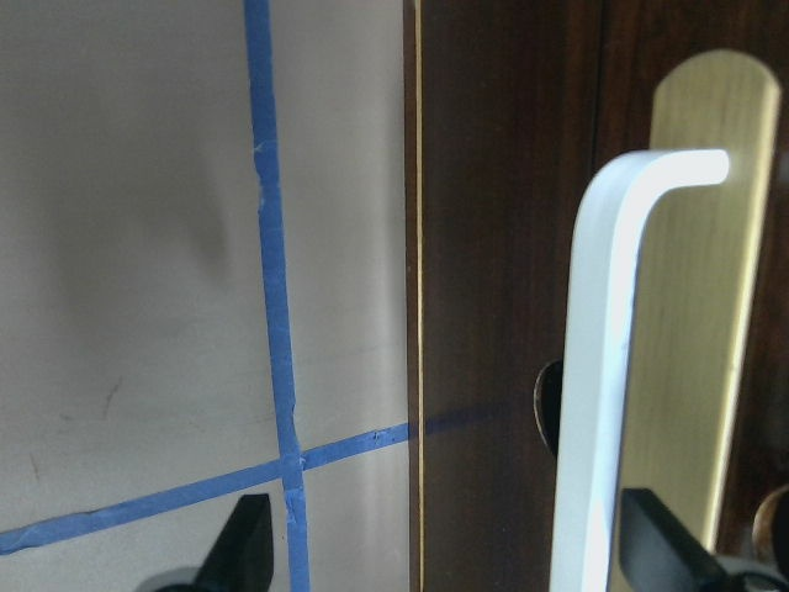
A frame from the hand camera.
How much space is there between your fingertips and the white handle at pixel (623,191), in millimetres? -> 97
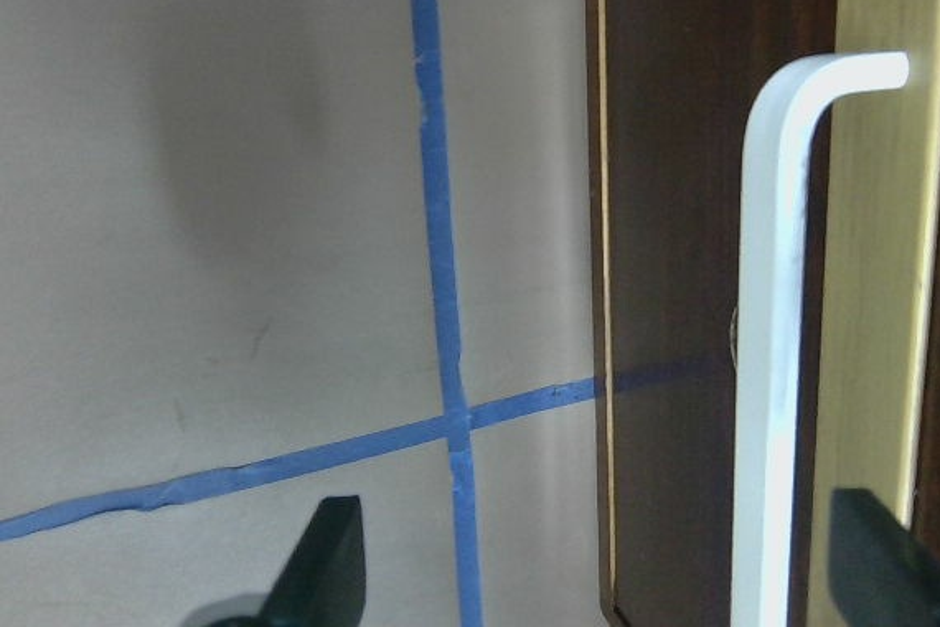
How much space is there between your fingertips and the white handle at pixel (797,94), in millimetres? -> 94
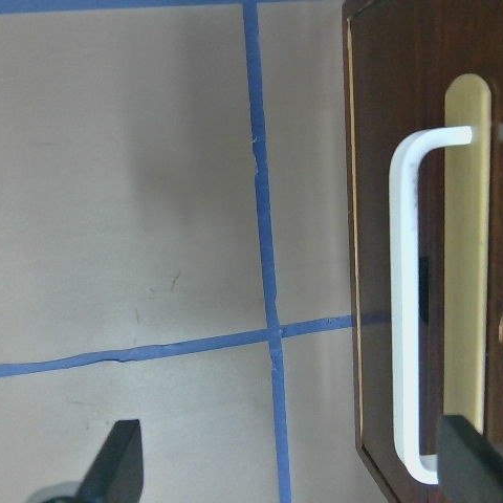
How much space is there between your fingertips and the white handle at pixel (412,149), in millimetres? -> 120
